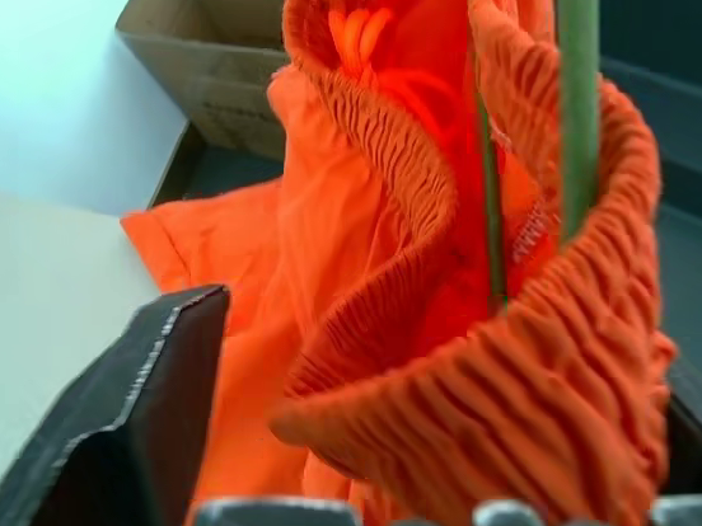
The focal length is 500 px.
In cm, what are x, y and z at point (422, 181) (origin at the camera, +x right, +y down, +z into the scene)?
(1.5, -1.8, 10.9)

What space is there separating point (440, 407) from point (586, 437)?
0.018 m

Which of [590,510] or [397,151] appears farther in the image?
[397,151]

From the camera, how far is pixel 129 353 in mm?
69

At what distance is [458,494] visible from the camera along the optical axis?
0.064 meters

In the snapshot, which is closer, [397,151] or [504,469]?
[504,469]

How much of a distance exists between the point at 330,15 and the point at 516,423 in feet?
0.385

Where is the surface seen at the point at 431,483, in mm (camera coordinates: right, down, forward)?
(10, 29, 65)

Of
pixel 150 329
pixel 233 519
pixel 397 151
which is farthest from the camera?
pixel 397 151

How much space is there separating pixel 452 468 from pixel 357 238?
0.264 feet

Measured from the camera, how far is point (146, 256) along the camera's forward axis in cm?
32.0

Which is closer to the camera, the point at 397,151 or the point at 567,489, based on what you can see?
the point at 567,489

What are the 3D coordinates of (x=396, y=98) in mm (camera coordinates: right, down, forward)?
(11, -41, 126)

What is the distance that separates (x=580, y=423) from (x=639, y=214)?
1.06 inches

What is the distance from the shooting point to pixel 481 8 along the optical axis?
8.3cm

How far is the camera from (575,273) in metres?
0.063

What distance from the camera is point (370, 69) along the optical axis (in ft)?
0.432

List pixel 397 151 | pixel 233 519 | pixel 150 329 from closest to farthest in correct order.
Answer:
pixel 233 519
pixel 150 329
pixel 397 151

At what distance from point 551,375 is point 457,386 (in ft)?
0.037

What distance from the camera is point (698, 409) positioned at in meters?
0.065

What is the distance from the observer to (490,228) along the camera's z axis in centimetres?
10.8

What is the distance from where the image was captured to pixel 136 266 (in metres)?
0.324

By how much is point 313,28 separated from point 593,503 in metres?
0.128
